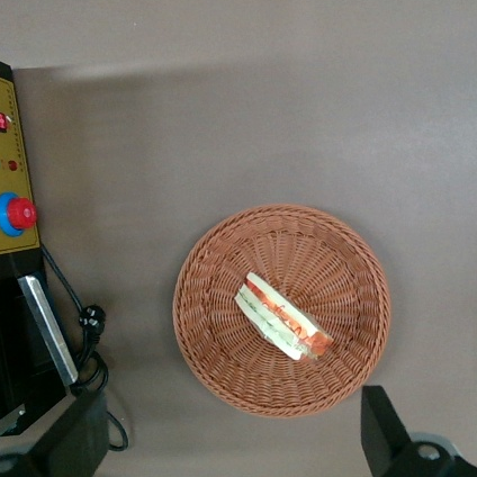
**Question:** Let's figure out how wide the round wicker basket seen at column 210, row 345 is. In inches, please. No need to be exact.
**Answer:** It measures about 12 in.

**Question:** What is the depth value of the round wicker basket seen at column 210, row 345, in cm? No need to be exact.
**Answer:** I'd estimate 63 cm.

